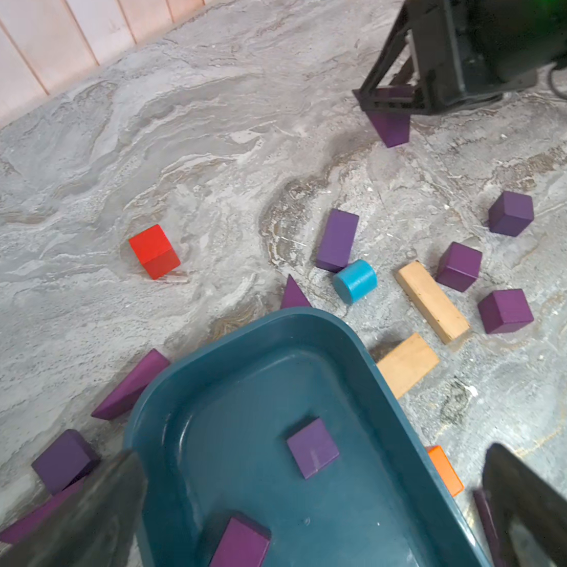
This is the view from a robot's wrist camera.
In a swap of the purple cube seen at 459,265 and the purple brick seen at 343,222, is the purple cube seen at 459,265's trip across the image toward the left or right?
A. right B. left
Answer: B
If the camera were centred on the purple brick seen at 343,222 and should pan to centre the purple cube seen at 459,265, which pan direction would be an error, right or left?
A. left B. right
Answer: A
